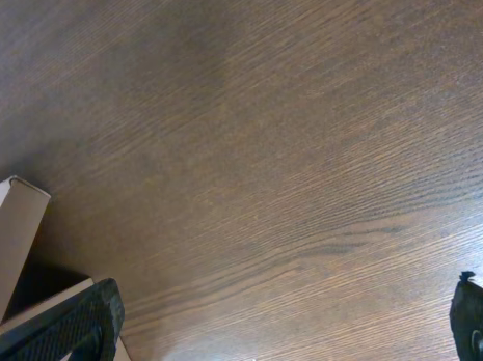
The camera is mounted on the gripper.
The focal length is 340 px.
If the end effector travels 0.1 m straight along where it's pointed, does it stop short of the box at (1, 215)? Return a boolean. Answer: true
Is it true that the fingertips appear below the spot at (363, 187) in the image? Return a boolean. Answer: True.
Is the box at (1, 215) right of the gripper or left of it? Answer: That's left.
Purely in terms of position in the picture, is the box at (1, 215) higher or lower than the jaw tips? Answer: In the picture, the box at (1, 215) appears higher than the jaw tips.
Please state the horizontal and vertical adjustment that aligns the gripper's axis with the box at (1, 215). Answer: Shift 0.266 m left and 0.093 m down.
